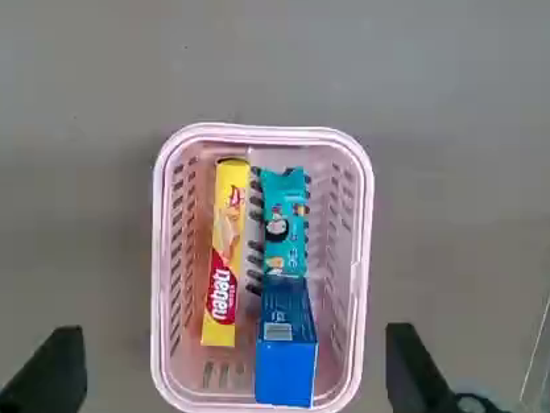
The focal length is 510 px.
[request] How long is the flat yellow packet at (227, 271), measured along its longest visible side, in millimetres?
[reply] Approximately 199 millimetres.
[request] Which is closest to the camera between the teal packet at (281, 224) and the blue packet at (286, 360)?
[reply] Pretty sure it's the blue packet.
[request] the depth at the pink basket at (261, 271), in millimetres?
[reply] Its depth is about 625 millimetres.
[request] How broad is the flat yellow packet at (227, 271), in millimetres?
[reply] It's about 33 millimetres across.
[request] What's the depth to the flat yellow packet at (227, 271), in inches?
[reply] I'd say 21 inches.
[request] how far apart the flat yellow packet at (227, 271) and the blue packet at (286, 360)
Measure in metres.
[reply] It's about 0.11 metres.
